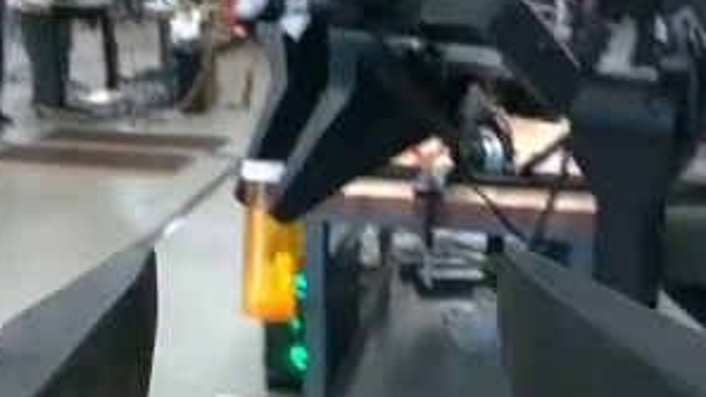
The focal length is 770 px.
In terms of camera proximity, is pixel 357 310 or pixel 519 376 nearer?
pixel 519 376

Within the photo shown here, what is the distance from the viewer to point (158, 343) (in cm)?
276.0

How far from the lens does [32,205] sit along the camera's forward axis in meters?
4.207

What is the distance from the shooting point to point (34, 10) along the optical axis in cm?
540.1

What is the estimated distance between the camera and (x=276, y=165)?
30.0cm

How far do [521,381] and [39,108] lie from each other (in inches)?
245.74

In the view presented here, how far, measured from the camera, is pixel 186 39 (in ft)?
19.675

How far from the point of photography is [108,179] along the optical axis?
15.317 feet

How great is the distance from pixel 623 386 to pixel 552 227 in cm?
151.0

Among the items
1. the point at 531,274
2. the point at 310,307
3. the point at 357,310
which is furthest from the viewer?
the point at 357,310

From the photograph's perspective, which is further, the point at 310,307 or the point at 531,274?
the point at 310,307

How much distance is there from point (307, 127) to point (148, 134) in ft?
18.302

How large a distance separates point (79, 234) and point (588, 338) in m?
3.962

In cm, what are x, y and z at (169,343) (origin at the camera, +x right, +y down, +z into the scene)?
(-66.5, 52.2, 276.2)

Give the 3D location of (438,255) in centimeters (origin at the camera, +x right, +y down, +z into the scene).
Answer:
(28.2, 18.9, 267.2)

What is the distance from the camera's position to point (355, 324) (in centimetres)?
241.8

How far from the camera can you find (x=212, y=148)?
5.294m

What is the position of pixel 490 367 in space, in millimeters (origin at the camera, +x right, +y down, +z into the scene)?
(415, 515, 2457)

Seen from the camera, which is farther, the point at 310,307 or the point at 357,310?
the point at 357,310

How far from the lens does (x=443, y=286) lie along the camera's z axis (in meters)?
2.622

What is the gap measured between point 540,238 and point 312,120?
133.7 centimetres

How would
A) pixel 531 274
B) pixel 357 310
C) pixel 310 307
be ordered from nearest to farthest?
pixel 531 274 → pixel 310 307 → pixel 357 310

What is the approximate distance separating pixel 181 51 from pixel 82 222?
2428mm
